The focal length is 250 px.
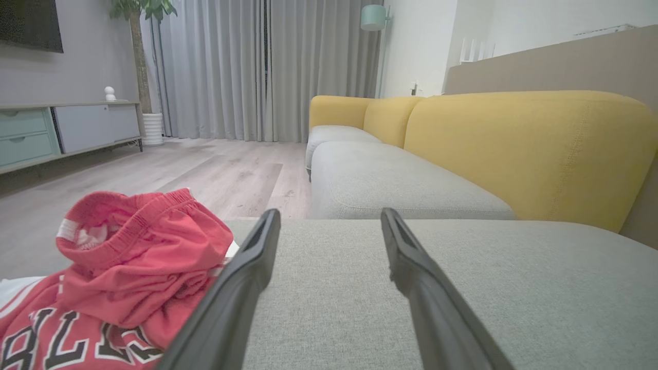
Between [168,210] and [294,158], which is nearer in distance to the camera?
[168,210]

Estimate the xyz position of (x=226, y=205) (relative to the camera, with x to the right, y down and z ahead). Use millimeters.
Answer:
(-593, 54, 1457)

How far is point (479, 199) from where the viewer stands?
0.743 metres

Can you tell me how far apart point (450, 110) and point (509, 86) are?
33.8 centimetres

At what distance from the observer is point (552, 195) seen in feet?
2.247

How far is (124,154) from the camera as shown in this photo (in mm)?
2399

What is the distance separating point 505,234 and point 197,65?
3.959m

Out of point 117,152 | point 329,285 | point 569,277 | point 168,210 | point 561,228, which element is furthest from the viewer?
point 117,152

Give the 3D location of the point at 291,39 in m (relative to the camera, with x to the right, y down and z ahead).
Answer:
(-0.506, -2.089, 3.310)

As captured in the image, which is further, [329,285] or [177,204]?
[329,285]

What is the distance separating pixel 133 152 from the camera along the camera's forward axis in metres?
2.506

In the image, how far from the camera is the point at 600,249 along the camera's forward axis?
16.78 inches

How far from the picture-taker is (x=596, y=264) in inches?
14.57

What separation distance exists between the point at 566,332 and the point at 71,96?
321.9cm

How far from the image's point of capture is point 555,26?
1.232 meters

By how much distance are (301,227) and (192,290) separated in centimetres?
23.5

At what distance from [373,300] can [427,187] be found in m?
0.569

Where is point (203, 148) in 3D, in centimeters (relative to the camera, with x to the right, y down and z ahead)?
(-145.8, -55.0, 290.8)

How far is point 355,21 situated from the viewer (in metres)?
3.319

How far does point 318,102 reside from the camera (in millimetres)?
2789

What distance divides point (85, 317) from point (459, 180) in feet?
3.269

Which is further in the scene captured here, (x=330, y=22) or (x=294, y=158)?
(x=330, y=22)

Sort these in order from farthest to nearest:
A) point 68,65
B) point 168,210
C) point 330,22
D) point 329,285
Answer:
point 330,22 → point 68,65 → point 329,285 → point 168,210
